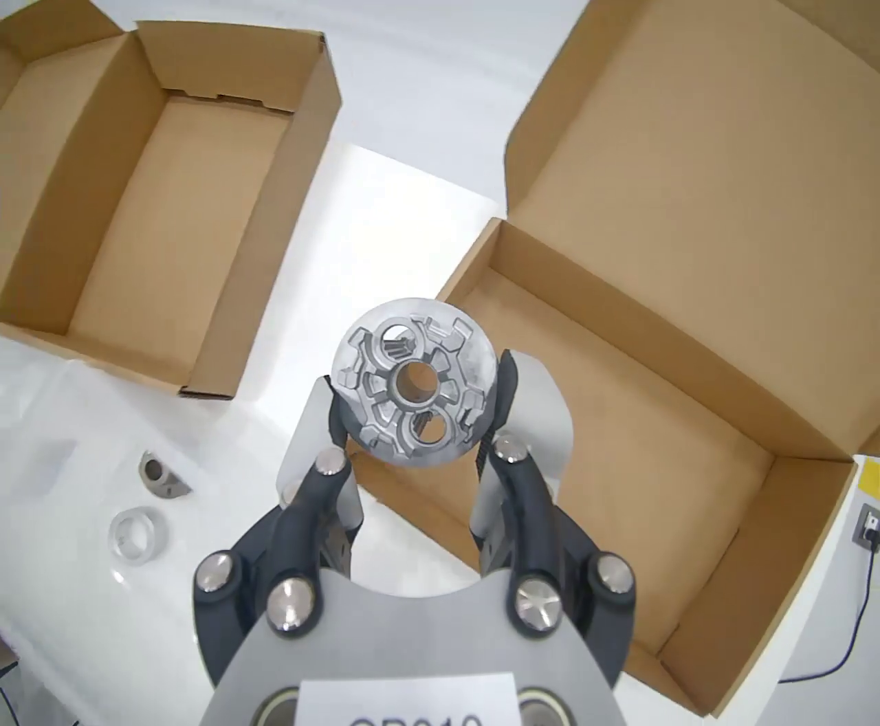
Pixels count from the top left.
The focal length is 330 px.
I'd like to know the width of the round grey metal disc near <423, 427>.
roughly 2.2 inches
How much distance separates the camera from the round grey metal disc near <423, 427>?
roughly 4.6 inches
